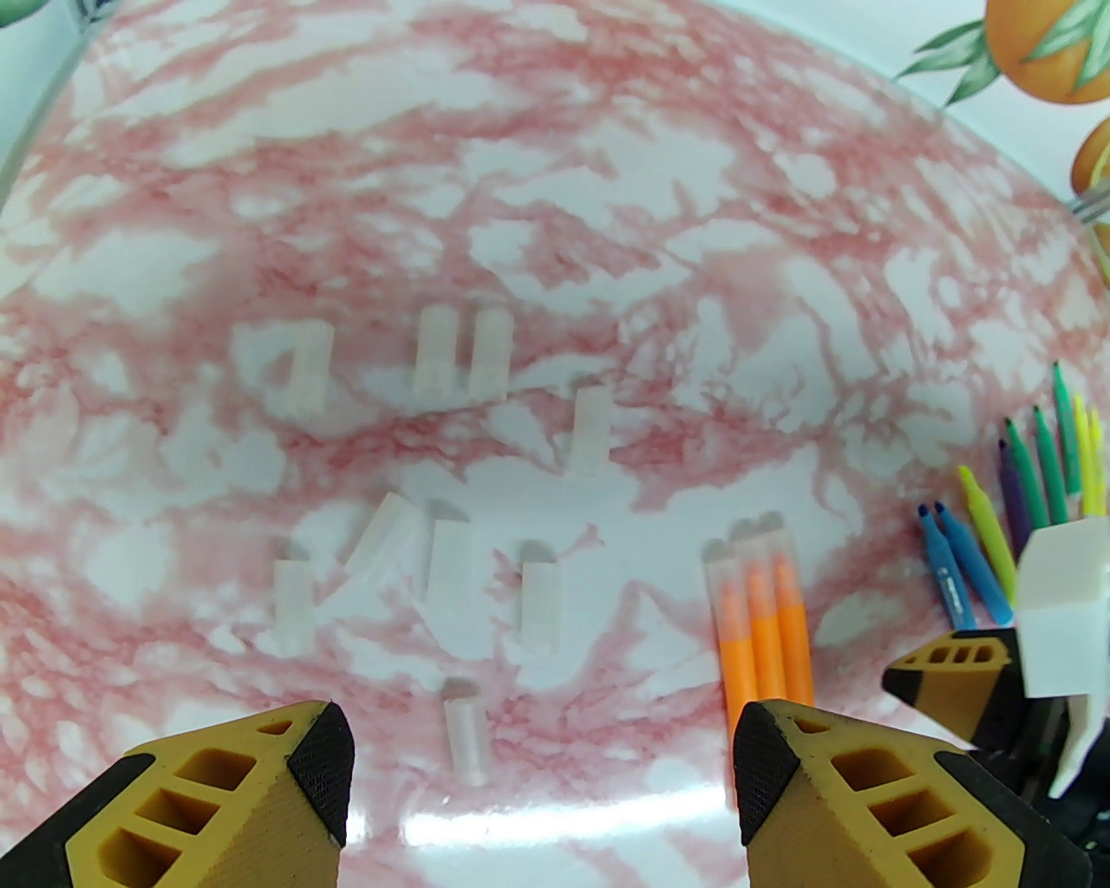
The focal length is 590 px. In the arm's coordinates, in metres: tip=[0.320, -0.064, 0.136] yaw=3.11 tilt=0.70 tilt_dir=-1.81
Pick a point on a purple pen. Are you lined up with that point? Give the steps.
Purple pen: at (1019, 522)
Going straight down, the gripper lands at: (451, 637)
Offset right in the image ≈ 0.375 m
Offset up in the image ≈ 0.035 m
Image right, in the arm's axes = (cos(yaw), sin(yaw)) = (cos(3.11), sin(3.11)) = (-1.000, 0.032)
Image up, in the arm's axes = (-sin(yaw), cos(yaw)) = (-0.032, -1.000)
Move = offset right × image right + offset up × image up = 0.375 × (-1.000, 0.032) + 0.035 × (-0.032, -1.000) = (-0.376, -0.023) m
Target = tip + move = (0.320, -0.064) + (-0.376, -0.023) = (-0.056, -0.087) m
Length of the move = √((-0.376)² + (-0.023)²) = 0.377 m
Lined up (within 0.02 m)? 0.377 ≥ 0.02, so no
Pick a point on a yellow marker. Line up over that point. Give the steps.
Yellow marker: at (981, 506)
Going straight down, the gripper lands at: (451, 637)
Offset right in the image ≈ 0.315 m
Offset up in the image ≈ 0.047 m
Image right, in the arm's axes = (cos(yaw), sin(yaw)) = (cos(3.11), sin(3.11)) = (-1.000, 0.032)
Image up, in the arm's axes = (-sin(yaw), cos(yaw)) = (-0.032, -1.000)
Move = offset right × image right + offset up × image up = 0.315 × (-1.000, 0.032) + 0.047 × (-0.032, -1.000) = (-0.317, -0.037) m
Target = tip + move = (0.320, -0.064) + (-0.317, -0.037) = (0.003, -0.101) m
Length of the move = √((-0.317)² + (-0.037)²) = 0.319 m
Lined up to begin with (within 0.02 m)? 0.319 ≥ 0.02, so no
